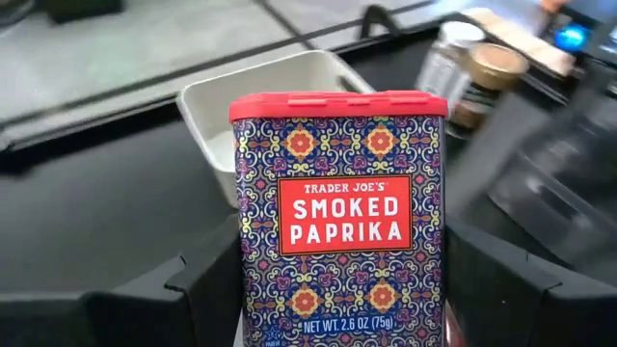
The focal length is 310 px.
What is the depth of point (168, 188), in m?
0.353
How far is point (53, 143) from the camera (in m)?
0.372
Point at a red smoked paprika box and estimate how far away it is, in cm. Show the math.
Position in the image: (339, 150)
Edges: (239, 219), (442, 219)
Size in pixels = 442 − 239 = 203 px
Physical size ≈ 5.6 cm
Depth = focal length × physical size / size in pixels = 310 × 5.6 / 203 = 8.6 cm
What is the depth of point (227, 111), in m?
0.389
